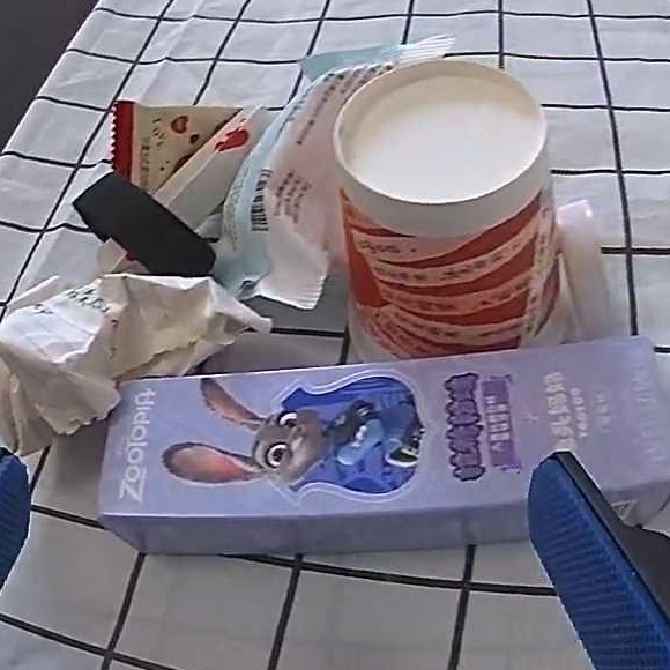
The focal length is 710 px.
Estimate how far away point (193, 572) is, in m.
0.191
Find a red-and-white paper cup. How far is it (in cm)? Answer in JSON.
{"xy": [443, 148], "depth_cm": 16.3}
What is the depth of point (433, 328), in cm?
18.5
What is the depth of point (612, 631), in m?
0.077
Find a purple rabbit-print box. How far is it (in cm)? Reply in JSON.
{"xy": [397, 455], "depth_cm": 16.9}
